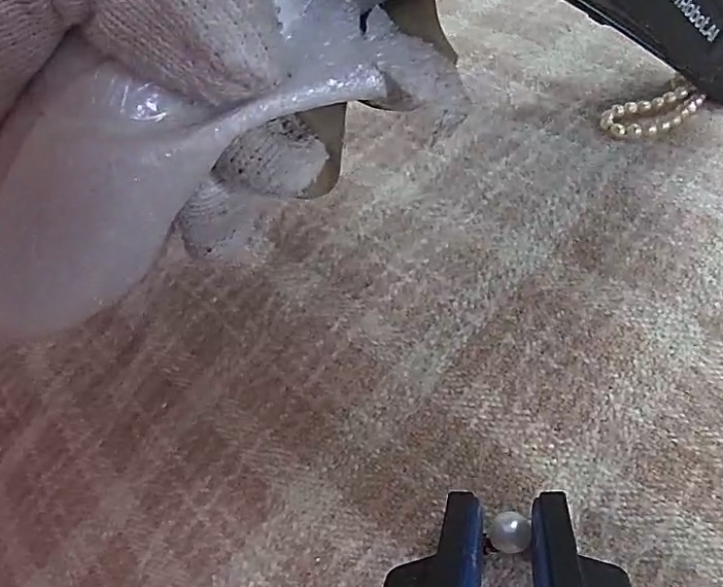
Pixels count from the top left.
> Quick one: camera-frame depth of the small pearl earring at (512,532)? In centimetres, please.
11.6 cm.
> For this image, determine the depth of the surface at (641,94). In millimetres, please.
184 mm.
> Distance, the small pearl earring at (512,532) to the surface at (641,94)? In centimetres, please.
14.5 cm.
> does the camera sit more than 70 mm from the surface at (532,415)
Yes.
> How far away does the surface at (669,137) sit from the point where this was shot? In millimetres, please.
169 mm.
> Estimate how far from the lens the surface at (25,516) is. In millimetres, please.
166 mm.
